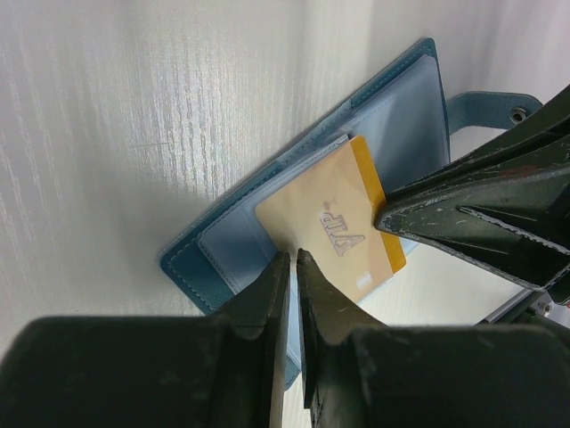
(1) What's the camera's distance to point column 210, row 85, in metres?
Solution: About 0.111 m
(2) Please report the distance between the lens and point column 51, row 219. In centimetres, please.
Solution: About 9.7 cm
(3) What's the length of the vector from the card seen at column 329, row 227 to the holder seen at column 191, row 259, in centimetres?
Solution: About 6.1 cm
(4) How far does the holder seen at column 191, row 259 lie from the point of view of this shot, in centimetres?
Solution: About 12.7 cm
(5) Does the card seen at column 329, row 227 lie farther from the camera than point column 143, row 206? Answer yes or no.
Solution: Yes
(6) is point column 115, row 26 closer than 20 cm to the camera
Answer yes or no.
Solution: Yes
